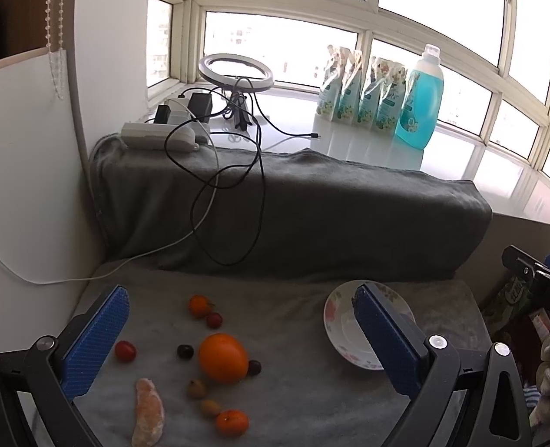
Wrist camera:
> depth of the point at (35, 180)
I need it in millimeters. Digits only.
236
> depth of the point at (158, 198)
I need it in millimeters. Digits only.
393
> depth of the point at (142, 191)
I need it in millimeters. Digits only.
385
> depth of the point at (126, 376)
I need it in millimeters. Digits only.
289
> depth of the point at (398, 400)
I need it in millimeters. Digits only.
319
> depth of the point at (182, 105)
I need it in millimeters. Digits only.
402
